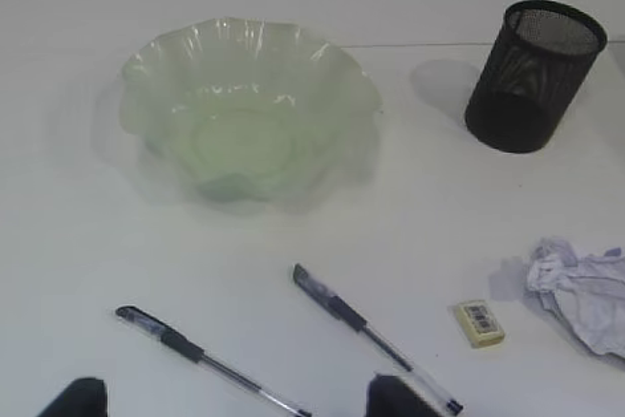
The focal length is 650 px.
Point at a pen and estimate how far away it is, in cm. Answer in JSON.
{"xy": [319, 292], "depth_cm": 47.5}
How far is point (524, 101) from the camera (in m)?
0.552
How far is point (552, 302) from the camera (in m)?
0.475
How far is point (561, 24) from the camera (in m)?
0.568
